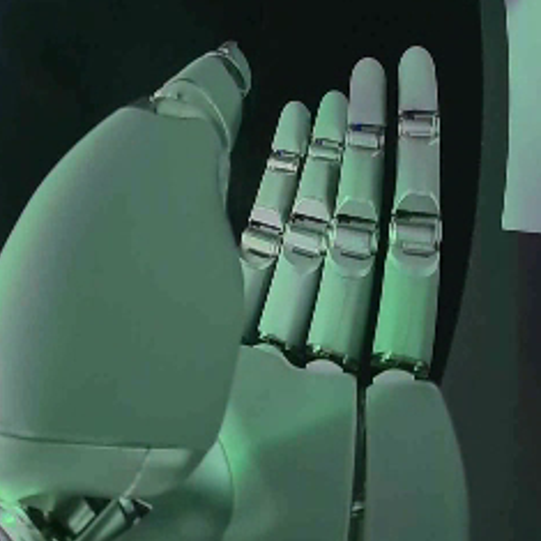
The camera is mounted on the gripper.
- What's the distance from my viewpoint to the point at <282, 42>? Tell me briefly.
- About 0.510 metres from the camera.
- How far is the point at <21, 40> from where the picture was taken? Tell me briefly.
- 0.622 metres from the camera.
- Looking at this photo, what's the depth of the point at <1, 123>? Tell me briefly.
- Roughly 0.660 metres.
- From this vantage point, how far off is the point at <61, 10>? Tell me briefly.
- Approximately 0.588 metres.
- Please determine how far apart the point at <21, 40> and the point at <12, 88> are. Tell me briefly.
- Somewhere around 0.130 metres.
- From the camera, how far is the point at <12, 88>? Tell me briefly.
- About 0.643 metres.
